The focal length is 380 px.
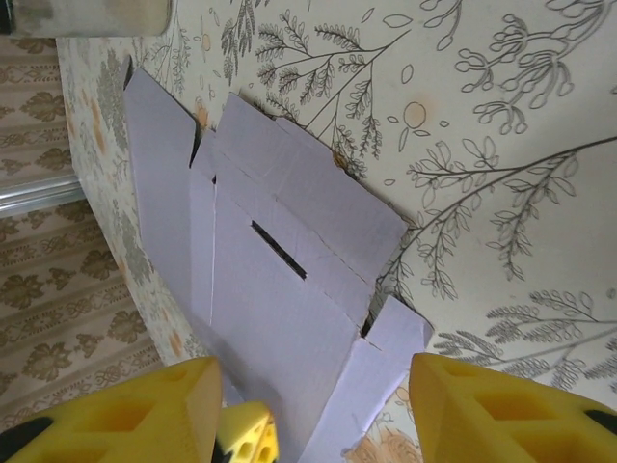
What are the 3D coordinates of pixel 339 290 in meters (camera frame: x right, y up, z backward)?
(0.015, -0.031, -0.194)

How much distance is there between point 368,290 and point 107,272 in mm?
736

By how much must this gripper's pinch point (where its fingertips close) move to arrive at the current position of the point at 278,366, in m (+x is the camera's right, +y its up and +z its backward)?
(-0.026, -0.066, -0.189)

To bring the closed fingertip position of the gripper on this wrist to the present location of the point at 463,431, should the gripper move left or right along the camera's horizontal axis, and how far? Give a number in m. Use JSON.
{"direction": "right", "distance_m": 0.025}

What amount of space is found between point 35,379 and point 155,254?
0.407 metres

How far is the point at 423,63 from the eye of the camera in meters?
0.122

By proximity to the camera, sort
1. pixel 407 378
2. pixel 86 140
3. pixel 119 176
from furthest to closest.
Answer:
pixel 86 140, pixel 119 176, pixel 407 378

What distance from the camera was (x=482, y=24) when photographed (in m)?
0.105

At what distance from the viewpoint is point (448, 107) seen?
0.120m

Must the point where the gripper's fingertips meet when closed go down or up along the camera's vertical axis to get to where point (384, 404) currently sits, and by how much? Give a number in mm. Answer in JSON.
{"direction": "down", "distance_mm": 55}

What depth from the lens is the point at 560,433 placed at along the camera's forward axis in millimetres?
58

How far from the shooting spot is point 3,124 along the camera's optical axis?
0.603m

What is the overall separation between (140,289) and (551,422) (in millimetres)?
629

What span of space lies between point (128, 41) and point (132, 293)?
0.475 m

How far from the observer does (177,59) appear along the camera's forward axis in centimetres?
25.3

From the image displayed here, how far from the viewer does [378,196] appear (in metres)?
0.155

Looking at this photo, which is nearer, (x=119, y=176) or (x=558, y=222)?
(x=558, y=222)

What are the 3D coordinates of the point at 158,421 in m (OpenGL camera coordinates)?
(-0.026, -0.032, -0.063)

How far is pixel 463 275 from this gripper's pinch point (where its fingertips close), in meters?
0.071

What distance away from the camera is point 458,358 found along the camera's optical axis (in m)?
0.149

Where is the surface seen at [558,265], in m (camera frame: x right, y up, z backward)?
(0.073, -0.010, -0.109)

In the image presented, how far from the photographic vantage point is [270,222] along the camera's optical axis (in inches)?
8.90

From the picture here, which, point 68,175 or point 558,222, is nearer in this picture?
point 558,222

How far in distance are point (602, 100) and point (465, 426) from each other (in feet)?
0.272

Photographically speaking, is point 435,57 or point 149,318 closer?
point 435,57

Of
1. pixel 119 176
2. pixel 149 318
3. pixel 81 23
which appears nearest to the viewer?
pixel 81 23

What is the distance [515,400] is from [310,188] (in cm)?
13.3
